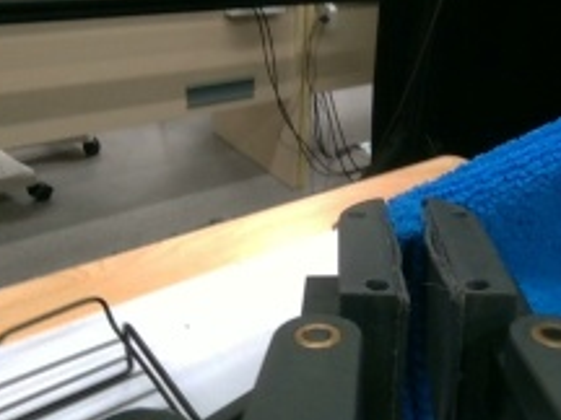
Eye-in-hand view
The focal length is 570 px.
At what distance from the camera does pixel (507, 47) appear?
approx. 1.479 meters
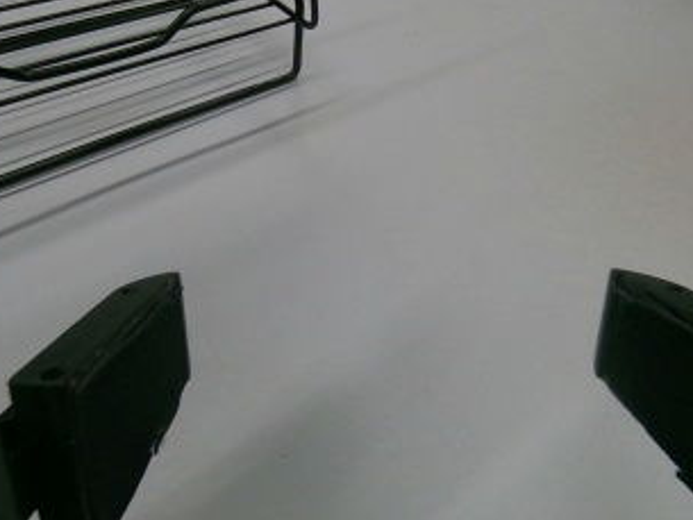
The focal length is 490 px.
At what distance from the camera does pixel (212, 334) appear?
approx. 0.160 meters
